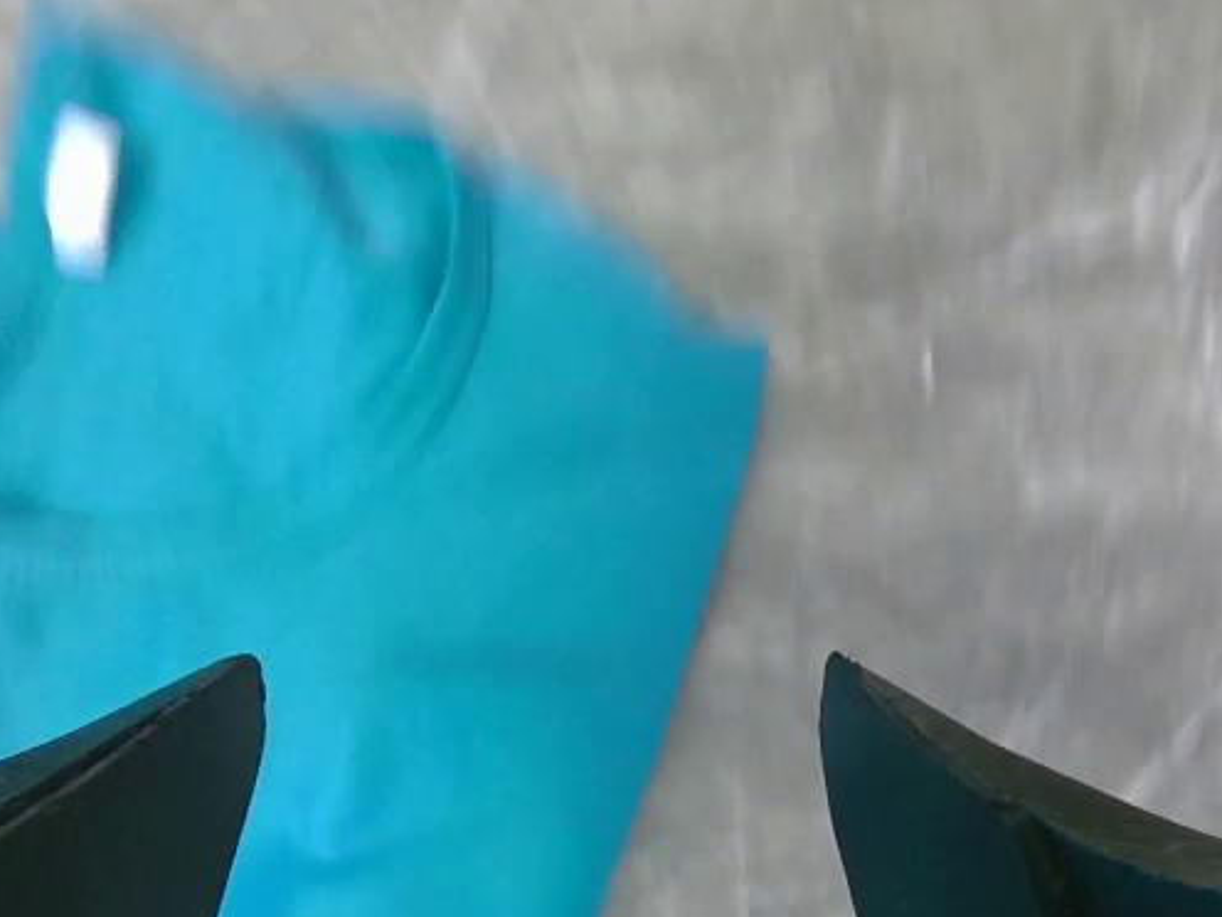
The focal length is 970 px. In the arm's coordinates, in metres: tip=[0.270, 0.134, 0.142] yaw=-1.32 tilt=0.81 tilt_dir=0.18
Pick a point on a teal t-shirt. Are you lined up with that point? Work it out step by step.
Teal t-shirt: at (368, 427)
Spot straight below the gripper: (523, 600)
Error right in the picture ≈ -0.040 m
Error up in the picture ≈ 0.048 m
Picture right, in the arm's axes = (cos(yaw), sin(yaw)) = (cos(-1.32), sin(-1.32)) = (0.248, -0.969)
Picture up, in the arm's axes = (-sin(yaw), cos(yaw)) = (0.969, 0.248)
Move = error right · picture right + error up · picture up = -0.040 · (0.248, -0.969) + 0.048 · (0.969, 0.248) = (0.037, 0.051) m
New position = tip + move = (0.270, 0.134) + (0.037, 0.051) = (0.307, 0.185) m
Distance to move = √(0.037² + 0.051²) = 0.063 m
Lined up (within 0.02 m)? 0.063 ≥ 0.02, so no
